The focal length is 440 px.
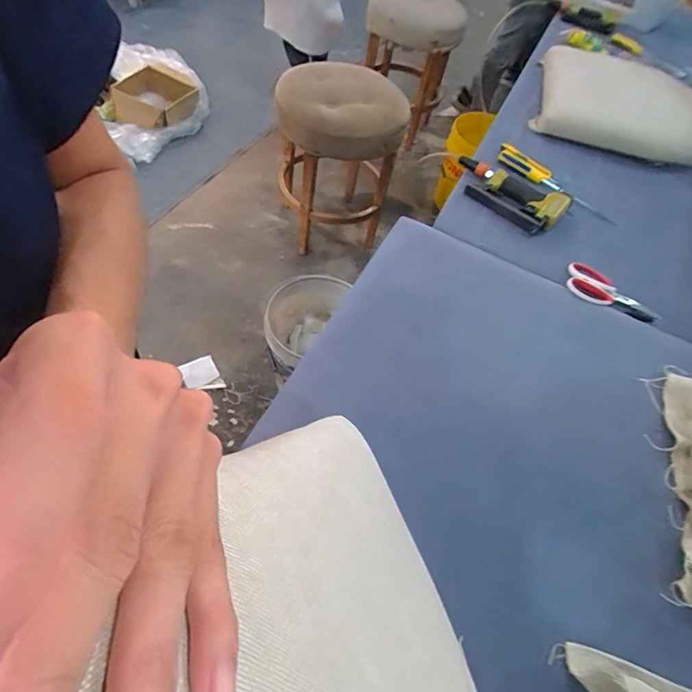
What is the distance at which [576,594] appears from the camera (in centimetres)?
53.2

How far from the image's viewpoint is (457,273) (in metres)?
0.794

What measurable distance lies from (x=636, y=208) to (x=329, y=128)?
97.0cm

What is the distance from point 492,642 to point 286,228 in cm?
169.0

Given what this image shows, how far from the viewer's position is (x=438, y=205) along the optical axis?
81.62 inches

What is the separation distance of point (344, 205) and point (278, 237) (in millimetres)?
355

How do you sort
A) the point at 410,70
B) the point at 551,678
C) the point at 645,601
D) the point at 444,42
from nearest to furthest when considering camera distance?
the point at 551,678 → the point at 645,601 → the point at 444,42 → the point at 410,70

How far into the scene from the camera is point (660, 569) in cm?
55.7

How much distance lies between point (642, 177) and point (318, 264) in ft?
3.835

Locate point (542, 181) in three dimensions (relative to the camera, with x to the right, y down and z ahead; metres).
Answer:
(0.441, -0.369, 0.979)

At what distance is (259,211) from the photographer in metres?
2.031

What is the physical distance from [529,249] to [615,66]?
24.76 inches

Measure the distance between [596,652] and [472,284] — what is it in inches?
21.23

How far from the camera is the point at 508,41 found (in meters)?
2.048

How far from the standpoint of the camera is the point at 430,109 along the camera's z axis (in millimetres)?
2364

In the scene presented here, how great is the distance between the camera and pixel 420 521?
0.573 metres

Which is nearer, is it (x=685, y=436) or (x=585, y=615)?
(x=585, y=615)

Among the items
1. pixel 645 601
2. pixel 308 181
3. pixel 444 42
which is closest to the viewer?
pixel 645 601

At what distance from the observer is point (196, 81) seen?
225.3 centimetres

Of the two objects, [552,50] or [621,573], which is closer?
[621,573]

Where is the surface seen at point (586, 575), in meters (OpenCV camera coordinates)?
(0.300, 0.286, 0.544)

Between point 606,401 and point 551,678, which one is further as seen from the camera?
point 606,401

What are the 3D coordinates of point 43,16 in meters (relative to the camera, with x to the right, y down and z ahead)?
(-0.161, -0.175, 0.231)
